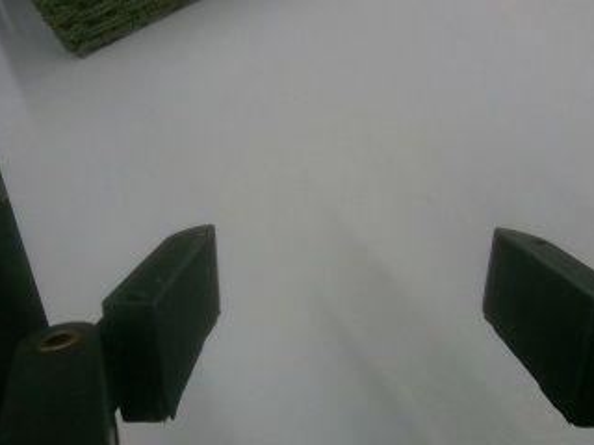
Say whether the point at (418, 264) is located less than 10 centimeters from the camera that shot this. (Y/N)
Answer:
N
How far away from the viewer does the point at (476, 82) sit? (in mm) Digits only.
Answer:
247
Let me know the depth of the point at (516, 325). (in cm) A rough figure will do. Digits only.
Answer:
8
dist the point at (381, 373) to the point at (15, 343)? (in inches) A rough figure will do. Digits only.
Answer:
10
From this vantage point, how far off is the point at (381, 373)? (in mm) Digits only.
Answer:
171
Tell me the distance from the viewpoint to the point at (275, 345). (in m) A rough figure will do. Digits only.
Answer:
0.18
